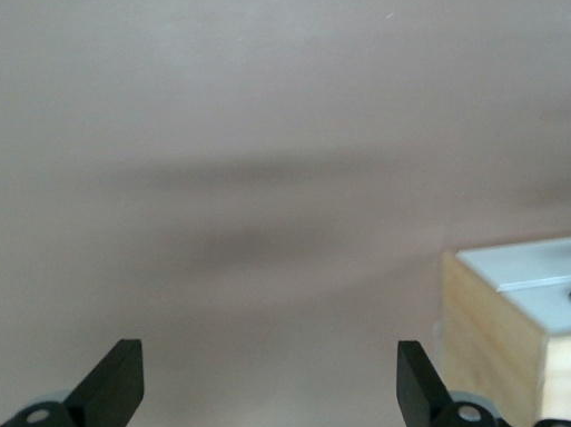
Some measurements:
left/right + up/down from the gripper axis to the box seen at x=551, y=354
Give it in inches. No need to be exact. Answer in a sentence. To line the gripper up with the box seen at x=551, y=354 in its own frame, it should move 9in right and 4in down.
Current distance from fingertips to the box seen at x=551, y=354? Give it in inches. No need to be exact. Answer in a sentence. The straight-line distance between the gripper tips and the box seen at x=551, y=354 is 13in.
